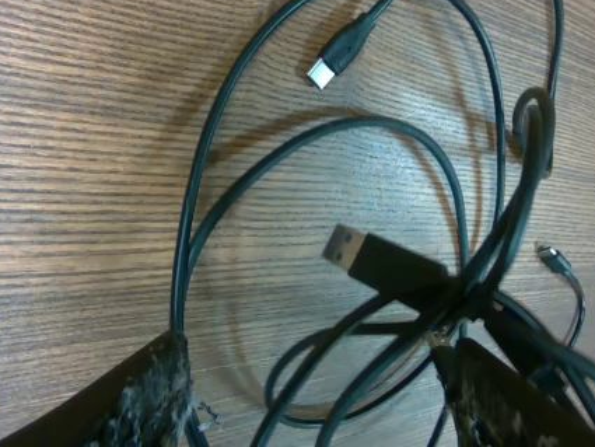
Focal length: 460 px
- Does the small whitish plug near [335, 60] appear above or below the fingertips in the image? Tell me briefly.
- The small whitish plug near [335, 60] appears above the fingertips in the image.
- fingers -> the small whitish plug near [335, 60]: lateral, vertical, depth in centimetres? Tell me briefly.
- Roughly 0.4 cm to the right, 4.7 cm up and 8.1 cm forward.
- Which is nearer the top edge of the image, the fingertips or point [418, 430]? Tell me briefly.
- The fingertips are nearer the top of the image than point [418, 430].
